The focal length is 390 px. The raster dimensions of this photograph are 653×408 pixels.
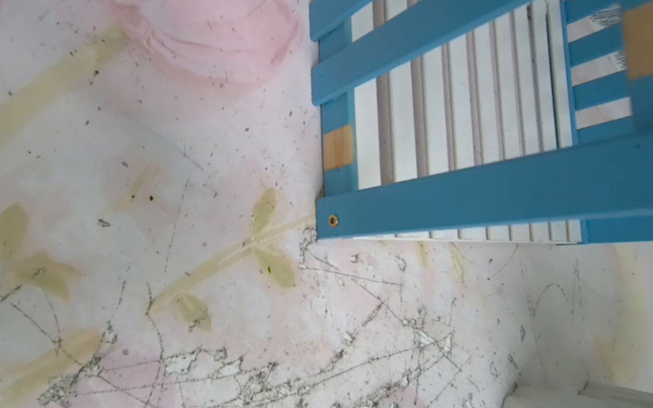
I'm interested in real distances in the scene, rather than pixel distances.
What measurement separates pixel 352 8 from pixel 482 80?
142 mm

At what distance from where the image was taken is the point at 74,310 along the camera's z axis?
0.130 metres

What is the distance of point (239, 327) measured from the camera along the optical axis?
179 mm

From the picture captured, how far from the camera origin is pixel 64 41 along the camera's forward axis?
0.140 meters

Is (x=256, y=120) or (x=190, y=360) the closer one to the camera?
(x=190, y=360)

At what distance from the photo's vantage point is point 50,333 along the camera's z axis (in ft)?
0.404

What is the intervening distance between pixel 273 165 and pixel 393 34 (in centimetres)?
7.7

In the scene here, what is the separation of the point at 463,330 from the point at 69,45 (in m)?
0.287

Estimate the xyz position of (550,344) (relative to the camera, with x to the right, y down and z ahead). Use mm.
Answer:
(179, 111, 379)

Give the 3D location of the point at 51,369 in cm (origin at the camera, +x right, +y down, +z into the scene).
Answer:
(-10.0, 5.7, 12.2)

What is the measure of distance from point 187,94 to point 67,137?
2.28 inches

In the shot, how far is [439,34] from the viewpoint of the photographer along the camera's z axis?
176mm

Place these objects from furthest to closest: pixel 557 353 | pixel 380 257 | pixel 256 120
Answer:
pixel 557 353 > pixel 380 257 > pixel 256 120

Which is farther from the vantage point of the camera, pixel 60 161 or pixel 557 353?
pixel 557 353

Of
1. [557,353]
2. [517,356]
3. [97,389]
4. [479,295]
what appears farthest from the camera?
[557,353]

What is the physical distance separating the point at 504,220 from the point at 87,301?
0.507 feet

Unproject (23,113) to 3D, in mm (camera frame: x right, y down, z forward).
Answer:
(-113, -32, 126)

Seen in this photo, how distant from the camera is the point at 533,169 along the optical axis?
148 mm

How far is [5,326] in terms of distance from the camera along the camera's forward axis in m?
0.114

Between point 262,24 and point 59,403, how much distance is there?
0.629 feet

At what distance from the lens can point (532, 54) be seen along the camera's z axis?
15.14 inches

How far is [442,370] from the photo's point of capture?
0.278 meters

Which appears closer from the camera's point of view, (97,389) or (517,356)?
(97,389)
